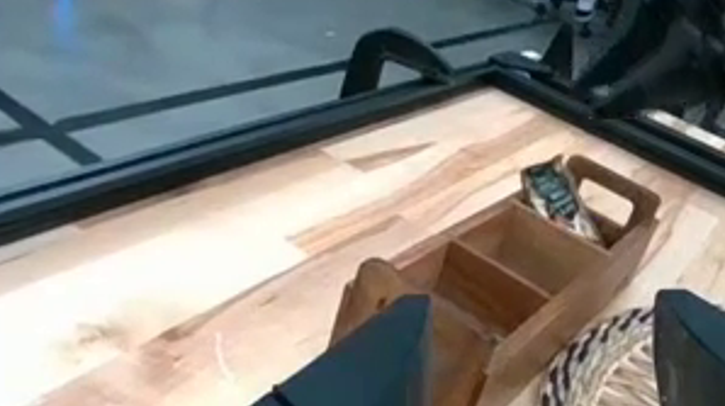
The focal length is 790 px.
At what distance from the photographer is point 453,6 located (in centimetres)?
435.4

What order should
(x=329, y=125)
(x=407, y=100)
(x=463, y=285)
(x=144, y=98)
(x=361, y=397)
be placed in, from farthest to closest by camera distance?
1. (x=144, y=98)
2. (x=407, y=100)
3. (x=329, y=125)
4. (x=463, y=285)
5. (x=361, y=397)

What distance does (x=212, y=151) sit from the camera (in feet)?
1.696

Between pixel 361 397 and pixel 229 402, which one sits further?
pixel 229 402

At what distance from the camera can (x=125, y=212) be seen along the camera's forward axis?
1.509 ft

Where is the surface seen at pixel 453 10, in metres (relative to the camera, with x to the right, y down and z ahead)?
(0.509, -1.057, 4.306)

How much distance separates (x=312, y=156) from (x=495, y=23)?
3850mm

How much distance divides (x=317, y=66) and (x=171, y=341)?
282.9 cm

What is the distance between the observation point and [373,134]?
641 mm

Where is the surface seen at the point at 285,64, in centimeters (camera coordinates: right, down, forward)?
(-28.3, -53.5, 310.8)

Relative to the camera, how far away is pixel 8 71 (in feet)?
8.191

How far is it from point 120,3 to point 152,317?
308.7 centimetres

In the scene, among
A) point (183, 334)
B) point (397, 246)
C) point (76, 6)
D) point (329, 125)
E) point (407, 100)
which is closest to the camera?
point (183, 334)

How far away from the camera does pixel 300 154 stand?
1.896 feet

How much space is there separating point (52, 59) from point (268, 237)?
239.8 centimetres

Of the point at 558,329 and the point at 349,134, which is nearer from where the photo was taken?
the point at 558,329

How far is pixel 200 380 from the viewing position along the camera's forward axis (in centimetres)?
36.2

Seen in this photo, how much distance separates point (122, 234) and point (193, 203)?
0.179 feet

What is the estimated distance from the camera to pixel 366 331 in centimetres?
9.3

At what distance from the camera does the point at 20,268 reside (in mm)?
400

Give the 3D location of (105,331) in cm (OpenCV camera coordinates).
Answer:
(-11.4, 5.8, 37.5)

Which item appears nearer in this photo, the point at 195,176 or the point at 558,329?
the point at 558,329

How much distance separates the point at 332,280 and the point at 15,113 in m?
2.067
